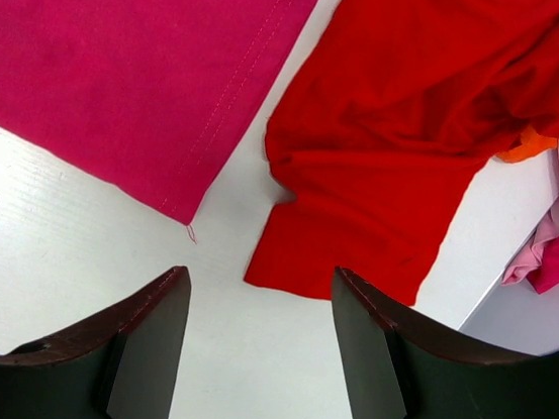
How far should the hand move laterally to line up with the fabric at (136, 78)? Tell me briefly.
Taken left-right from the claw, the fabric at (136, 78) is located 6.6 cm to the left.
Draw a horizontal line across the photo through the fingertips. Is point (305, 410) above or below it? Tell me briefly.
In the photo, point (305, 410) is below the fingertips.
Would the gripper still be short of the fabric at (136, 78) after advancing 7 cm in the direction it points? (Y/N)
Y
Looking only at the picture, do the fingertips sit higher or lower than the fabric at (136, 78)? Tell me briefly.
The fingertips are lower in the picture.
